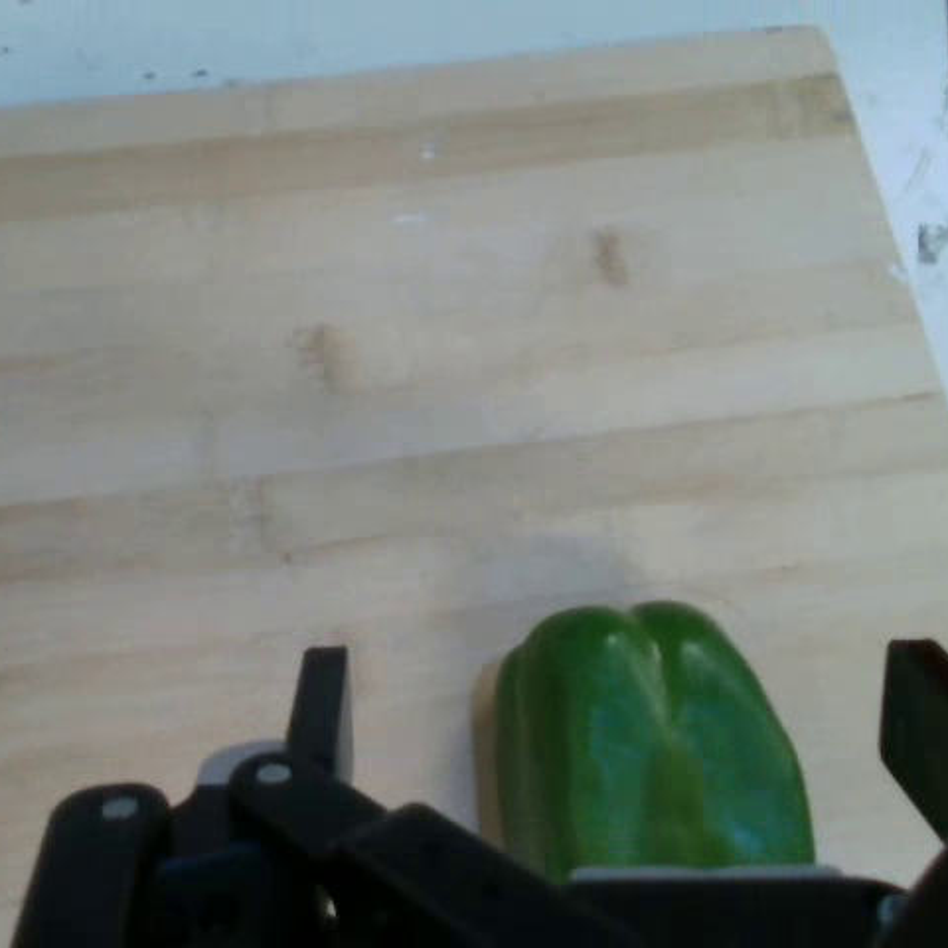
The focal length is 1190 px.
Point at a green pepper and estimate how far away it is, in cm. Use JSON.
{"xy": [654, 743], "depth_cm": 27.6}
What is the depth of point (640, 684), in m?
0.28
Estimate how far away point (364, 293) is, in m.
0.38
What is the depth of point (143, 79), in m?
0.41
